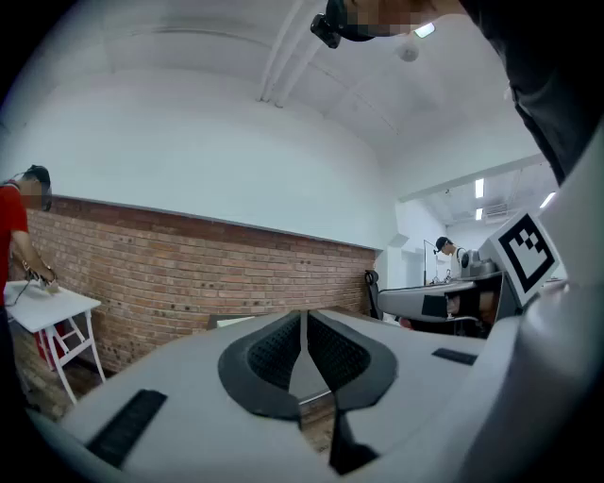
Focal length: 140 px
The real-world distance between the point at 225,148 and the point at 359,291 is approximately 6.5 feet.
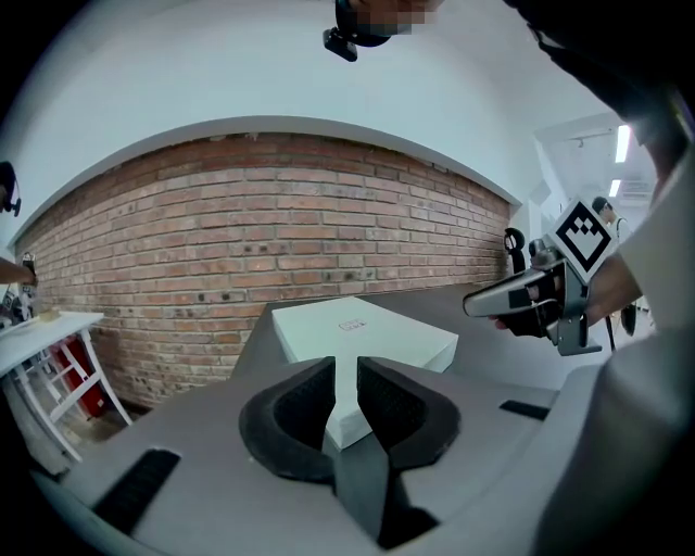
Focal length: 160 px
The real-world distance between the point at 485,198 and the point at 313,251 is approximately 4.2 feet.
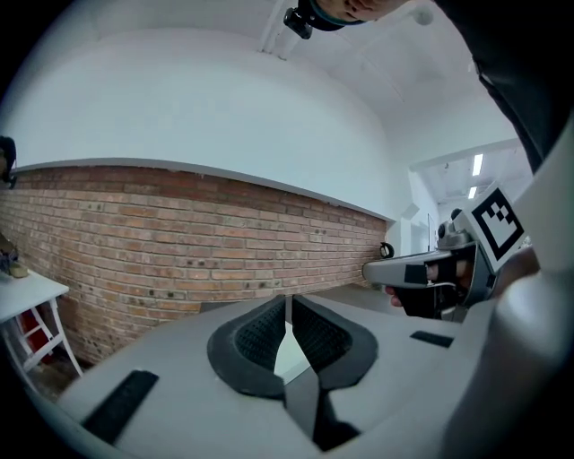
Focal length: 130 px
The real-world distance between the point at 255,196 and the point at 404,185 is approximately 5.7 feet.
